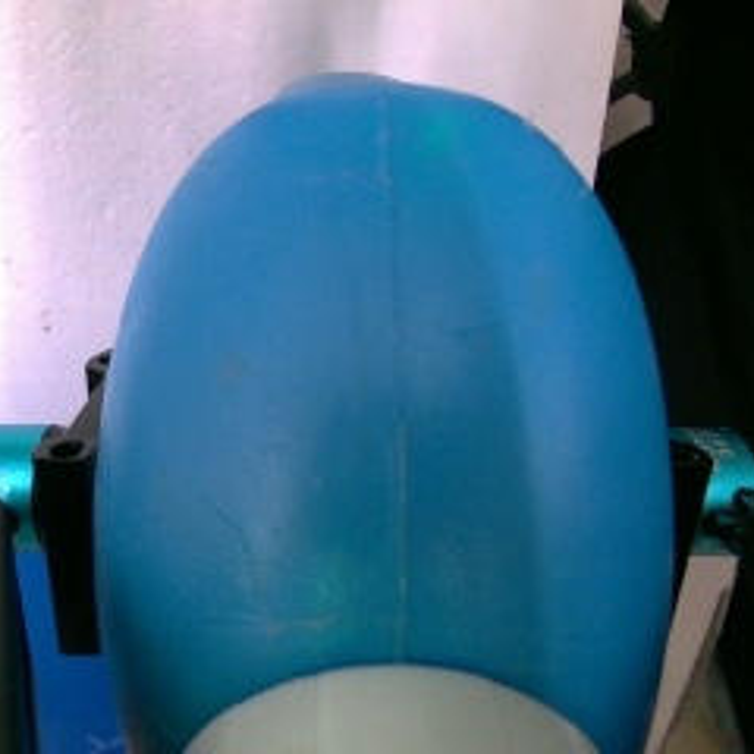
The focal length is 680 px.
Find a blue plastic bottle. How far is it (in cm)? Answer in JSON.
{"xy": [384, 504], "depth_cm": 6.2}
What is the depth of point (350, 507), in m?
0.062
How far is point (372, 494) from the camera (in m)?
0.062
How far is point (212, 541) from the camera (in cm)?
6.3
